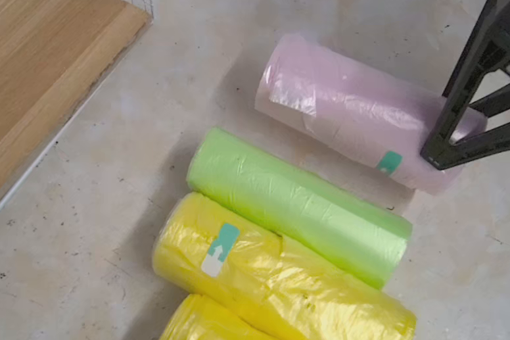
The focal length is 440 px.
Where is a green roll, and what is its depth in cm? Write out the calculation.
Pixel: (254, 183)
Endpoints: (198, 150), (400, 259)
Apparent span = √((400 - 198)² + (259 - 150)²) = 230 px
True span ≈ 12.2 cm
Distance from the camera = focal length × true span / apparent span = 440 × 12.2 / 230 = 23.3 cm
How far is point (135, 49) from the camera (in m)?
0.34
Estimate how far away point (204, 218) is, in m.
0.23
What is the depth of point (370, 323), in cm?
21.7
